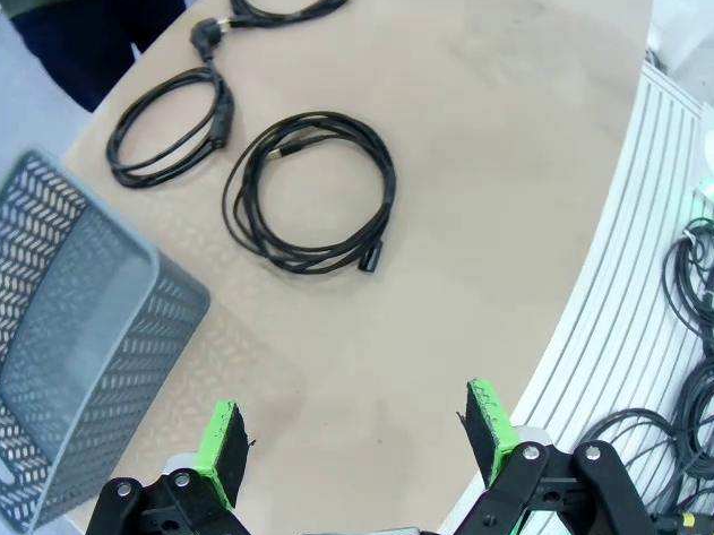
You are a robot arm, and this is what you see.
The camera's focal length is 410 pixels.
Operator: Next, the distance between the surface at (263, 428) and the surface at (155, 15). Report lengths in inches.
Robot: About 32.6in.
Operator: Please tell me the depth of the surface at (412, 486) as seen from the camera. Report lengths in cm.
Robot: About 33.8cm.
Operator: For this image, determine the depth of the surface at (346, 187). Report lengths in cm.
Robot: About 39.7cm.
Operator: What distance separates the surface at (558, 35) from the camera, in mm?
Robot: About 440mm.
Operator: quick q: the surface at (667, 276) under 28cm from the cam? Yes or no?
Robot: No.
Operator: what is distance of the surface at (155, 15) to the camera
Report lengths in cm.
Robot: About 67.6cm.
